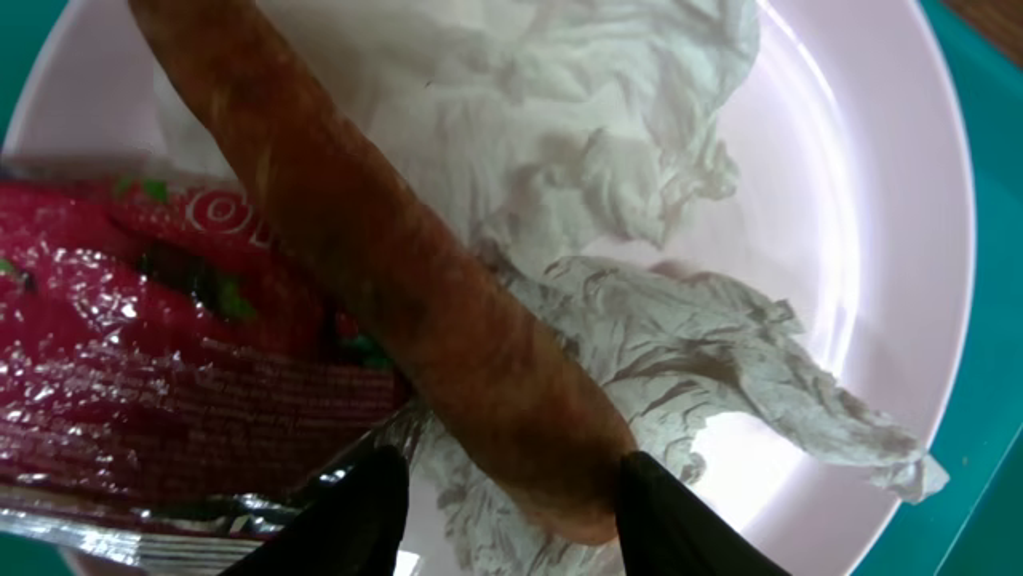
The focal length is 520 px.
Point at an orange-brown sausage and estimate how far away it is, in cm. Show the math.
Location: (534, 421)
Endpoints: (338, 297), (434, 214)
Apparent size = sqrt((434 - 338)^2 + (297 - 214)^2) = 127 px
Real size: about 2.1 cm
Distance from the camera = focal length * real size / apparent size = 520 * 2.1 / 127 = 8.6 cm
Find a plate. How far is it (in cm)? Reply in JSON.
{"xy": [843, 229], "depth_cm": 11.9}
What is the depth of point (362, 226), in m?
0.08
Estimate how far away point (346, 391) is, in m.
0.09
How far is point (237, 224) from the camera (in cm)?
8.4
